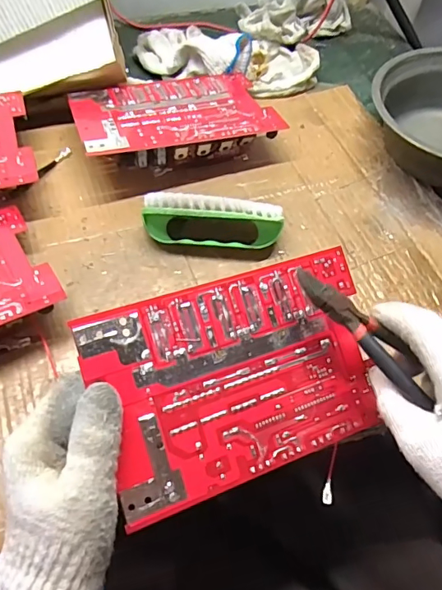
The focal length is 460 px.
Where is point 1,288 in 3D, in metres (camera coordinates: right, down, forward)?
(-0.166, -0.005, 0.348)

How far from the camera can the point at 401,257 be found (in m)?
0.43

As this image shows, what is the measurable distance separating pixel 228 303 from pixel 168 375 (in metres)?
0.06

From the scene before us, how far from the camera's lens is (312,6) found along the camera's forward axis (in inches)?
23.08

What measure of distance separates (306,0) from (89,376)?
555 millimetres

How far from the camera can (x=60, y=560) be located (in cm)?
24.1

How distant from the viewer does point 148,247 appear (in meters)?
0.42

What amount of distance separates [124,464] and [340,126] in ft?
1.39

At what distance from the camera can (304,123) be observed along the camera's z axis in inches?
20.48

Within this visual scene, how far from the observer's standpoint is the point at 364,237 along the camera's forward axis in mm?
439

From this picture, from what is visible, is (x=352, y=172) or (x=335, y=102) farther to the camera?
(x=335, y=102)

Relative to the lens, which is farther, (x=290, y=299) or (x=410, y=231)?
(x=410, y=231)

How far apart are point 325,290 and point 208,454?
0.13 metres

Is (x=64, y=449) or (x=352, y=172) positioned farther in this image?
(x=352, y=172)

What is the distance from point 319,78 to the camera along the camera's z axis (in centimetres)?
57.2

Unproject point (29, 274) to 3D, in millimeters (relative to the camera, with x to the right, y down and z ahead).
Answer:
(-149, -16, 358)

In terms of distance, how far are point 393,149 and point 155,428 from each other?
15.32 inches

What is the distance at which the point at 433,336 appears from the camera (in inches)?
10.12

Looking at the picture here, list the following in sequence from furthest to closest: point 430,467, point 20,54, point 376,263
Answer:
point 20,54
point 376,263
point 430,467

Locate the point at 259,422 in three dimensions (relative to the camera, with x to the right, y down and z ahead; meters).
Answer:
(0.025, 0.083, 0.302)

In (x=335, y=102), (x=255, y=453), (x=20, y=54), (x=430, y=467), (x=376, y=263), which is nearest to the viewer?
(x=430, y=467)

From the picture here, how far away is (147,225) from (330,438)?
236 millimetres

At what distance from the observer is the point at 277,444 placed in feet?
0.99
